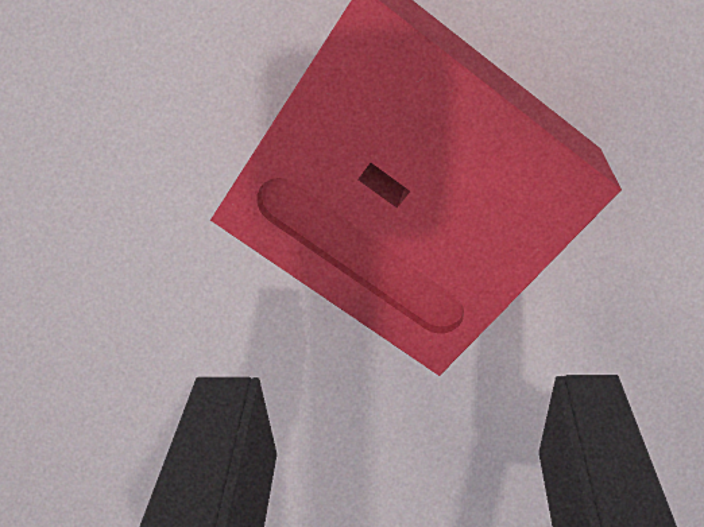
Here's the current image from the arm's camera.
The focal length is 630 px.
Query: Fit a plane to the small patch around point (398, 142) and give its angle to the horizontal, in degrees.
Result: 0
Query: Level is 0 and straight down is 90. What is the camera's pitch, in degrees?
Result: 60
